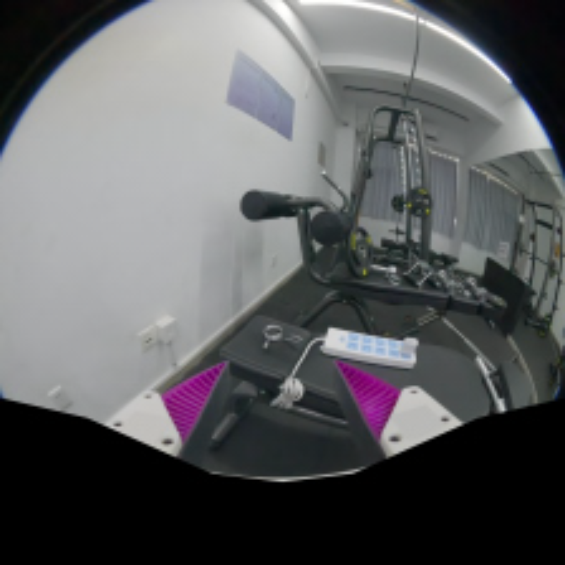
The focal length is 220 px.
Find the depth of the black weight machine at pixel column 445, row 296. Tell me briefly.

That's 0.910 meters.

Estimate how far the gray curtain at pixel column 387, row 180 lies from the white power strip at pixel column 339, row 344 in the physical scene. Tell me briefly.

~4.400 meters

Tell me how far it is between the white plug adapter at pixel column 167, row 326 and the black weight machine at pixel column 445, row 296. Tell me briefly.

1.348 meters or so.

